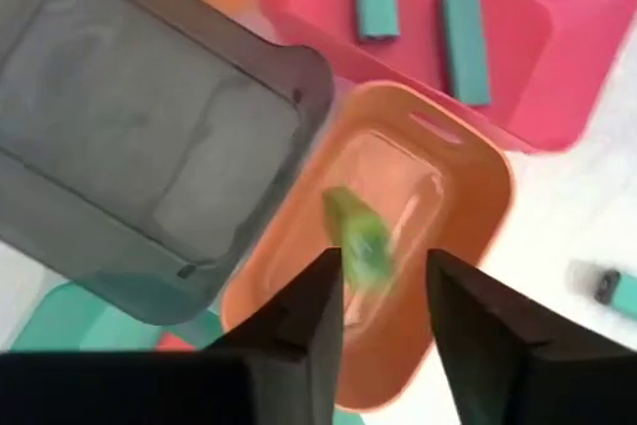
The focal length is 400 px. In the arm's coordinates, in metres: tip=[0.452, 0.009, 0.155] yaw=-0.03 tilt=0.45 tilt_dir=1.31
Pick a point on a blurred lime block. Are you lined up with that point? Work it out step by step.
Blurred lime block: at (358, 241)
Spot straight below the gripper: (331, 249)
Offset right in the picture ≈ 0.014 m
Offset up in the picture ≈ 0.005 m
Picture right, in the arm's axes = (cos(yaw), sin(yaw)) = (cos(-0.03), sin(-0.03)) = (1.000, -0.030)
Picture up, in the arm's axes = (-sin(yaw), cos(yaw)) = (0.030, 1.000)
Move = offset right · picture right + offset up · picture up = 0.014 · (1.000, -0.030) + 0.005 · (0.030, 1.000) = (0.014, 0.005) m
Target = tip + move = (0.452, 0.009) + (0.014, 0.005) = (0.466, 0.014) m
Length of the move = √(0.014² + 0.005²) = 0.015 m
Lined up (within 0.02 m)? 0.015 < 0.02, so yes
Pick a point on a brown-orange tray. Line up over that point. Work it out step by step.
Brown-orange tray: at (442, 226)
Spot straight below the gripper: (331, 249)
Offset right in the picture ≈ 0.071 m
Offset up in the picture ≈ 0.015 m
Picture right, in the arm's axes = (cos(yaw), sin(yaw)) = (cos(-0.03), sin(-0.03)) = (1.000, -0.030)
Picture up, in the arm's axes = (-sin(yaw), cos(yaw)) = (0.030, 1.000)
Move = offset right · picture right + offset up · picture up = 0.071 · (1.000, -0.030) + 0.015 · (0.030, 1.000) = (0.071, 0.013) m
Target = tip + move = (0.452, 0.009) + (0.071, 0.013) = (0.523, 0.022) m
Length of the move = √(0.071² + 0.013²) = 0.072 m
Lined up before moving (within 0.02 m)? 0.072 ≥ 0.02, so no
